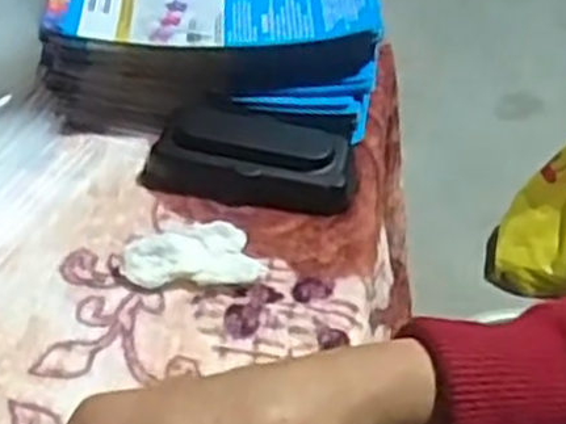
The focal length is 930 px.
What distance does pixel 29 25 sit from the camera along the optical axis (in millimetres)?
484

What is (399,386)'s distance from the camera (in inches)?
12.90

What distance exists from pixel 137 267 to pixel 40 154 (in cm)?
10.3

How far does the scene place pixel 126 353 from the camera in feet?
1.365

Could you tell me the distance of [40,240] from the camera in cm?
46.4

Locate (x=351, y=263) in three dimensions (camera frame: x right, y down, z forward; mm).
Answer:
(34, 25, 461)

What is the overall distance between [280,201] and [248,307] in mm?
75

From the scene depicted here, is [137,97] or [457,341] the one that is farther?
[137,97]

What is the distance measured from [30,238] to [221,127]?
114 millimetres

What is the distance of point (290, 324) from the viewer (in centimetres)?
42.8

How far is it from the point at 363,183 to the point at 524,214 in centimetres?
106.6

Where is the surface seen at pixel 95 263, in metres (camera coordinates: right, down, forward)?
(-0.092, 0.025, 0.452)

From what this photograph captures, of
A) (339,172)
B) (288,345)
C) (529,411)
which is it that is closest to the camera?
(529,411)

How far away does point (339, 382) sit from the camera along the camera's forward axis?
0.323 m

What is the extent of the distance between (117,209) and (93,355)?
92 millimetres

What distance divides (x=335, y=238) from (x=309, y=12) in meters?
0.133

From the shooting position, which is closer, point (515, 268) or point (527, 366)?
point (527, 366)

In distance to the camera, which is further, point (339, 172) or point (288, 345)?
point (339, 172)

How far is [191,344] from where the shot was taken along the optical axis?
42.0 centimetres

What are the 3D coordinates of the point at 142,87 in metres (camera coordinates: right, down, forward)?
(-0.080, -0.071, 0.519)

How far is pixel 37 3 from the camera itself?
1.602 feet

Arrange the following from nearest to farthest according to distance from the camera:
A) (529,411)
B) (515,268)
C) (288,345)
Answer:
(529,411) → (288,345) → (515,268)

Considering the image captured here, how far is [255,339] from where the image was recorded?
425 millimetres
